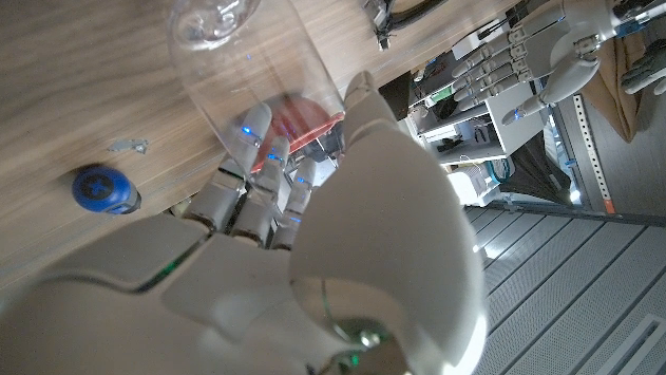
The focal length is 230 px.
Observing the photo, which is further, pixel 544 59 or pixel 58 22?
pixel 544 59

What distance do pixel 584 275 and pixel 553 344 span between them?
56.6 cm

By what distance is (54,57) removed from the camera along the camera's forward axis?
0.089 m

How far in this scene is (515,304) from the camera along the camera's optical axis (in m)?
1.620

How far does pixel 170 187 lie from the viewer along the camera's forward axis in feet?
1.311

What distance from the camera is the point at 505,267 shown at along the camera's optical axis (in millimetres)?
1942

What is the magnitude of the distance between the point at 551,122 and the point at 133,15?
2523 millimetres

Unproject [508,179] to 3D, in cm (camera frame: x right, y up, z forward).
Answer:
(174.0, 7.5, 236.4)

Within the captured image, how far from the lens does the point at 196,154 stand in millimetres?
309

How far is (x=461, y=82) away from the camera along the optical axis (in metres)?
0.459

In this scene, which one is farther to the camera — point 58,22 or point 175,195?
point 175,195

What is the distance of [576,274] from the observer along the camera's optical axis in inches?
62.92

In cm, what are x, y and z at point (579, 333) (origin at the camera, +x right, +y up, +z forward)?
(136.7, -74.8, 130.5)

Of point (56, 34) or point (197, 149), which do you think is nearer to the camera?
point (56, 34)

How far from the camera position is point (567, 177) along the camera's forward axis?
192.5 centimetres

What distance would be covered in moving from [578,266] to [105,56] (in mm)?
2422

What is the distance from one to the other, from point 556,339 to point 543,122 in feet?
4.753
